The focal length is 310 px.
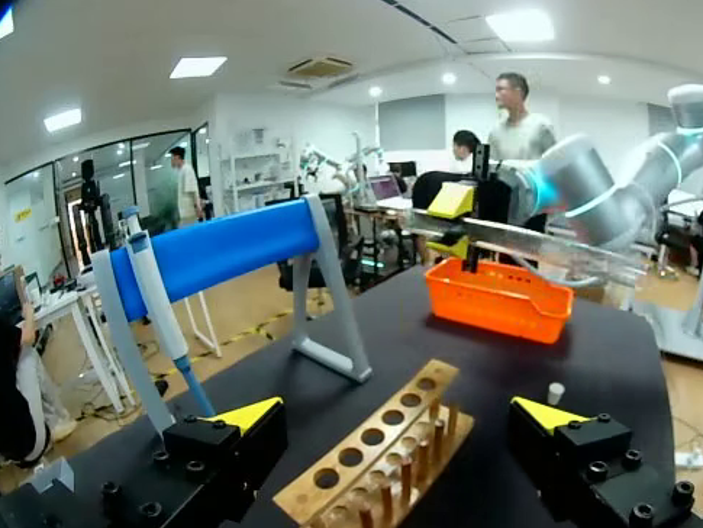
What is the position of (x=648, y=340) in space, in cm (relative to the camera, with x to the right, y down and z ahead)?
(60.9, 14.5, 40.0)

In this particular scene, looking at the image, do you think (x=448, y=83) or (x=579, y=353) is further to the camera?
(x=448, y=83)

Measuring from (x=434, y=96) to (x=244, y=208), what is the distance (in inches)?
159.88

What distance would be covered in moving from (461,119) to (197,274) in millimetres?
5856

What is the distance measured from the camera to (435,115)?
536.5cm

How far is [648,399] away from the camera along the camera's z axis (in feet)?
0.878

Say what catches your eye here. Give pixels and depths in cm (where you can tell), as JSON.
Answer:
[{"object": "rack", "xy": [380, 467]}, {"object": "pipette", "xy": [155, 290], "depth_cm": 23.5}]

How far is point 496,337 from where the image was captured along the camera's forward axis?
511 mm

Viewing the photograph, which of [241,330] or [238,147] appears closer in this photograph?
[241,330]

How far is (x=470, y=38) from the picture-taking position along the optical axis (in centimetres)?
261.0

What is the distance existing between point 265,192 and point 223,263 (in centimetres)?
480.7

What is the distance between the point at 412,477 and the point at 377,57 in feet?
14.346

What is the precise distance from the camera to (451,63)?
3.306m

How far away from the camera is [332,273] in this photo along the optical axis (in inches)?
16.60

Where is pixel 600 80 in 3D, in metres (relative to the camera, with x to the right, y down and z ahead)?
(3.191, -2.649, 2.575)

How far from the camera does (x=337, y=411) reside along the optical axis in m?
0.386

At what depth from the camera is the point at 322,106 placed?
5.356 metres

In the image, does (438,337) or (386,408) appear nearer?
(386,408)
